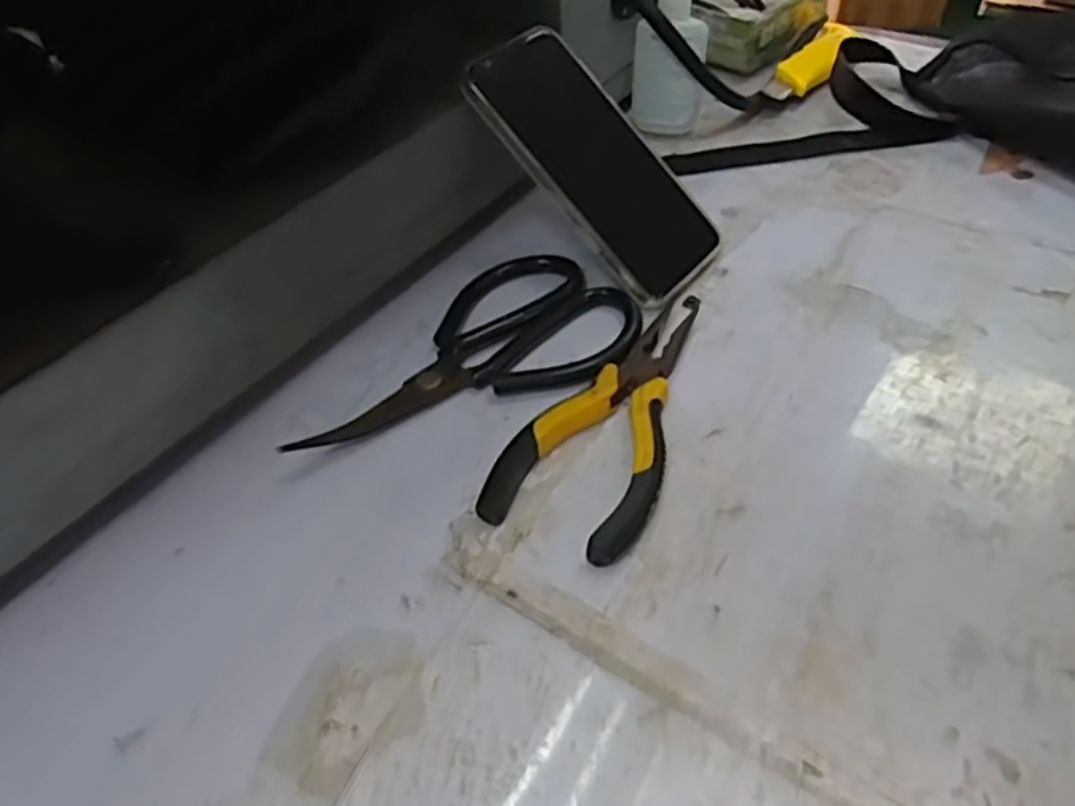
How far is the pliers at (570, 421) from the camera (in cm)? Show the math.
Edge pixels: (699, 300), (587, 561)
Actual span across the view: about 13.3 cm
Apparent span = sqrt((699 - 587)^2 + (561 - 300)^2) = 284 px
Focal length: about 810 px
Depth = focal length * actual span / apparent span = 810 * 13.3 / 284 = 37.9 cm
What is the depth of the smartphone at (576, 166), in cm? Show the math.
Edge pixels: (497, 46), (691, 282)
Actual span across the view: about 16.7 cm
Apparent span = sqrt((691 - 497)^2 + (282 - 46)^2) = 306 px
Depth = focal length * actual span / apparent span = 810 * 16.7 / 306 = 44.2 cm
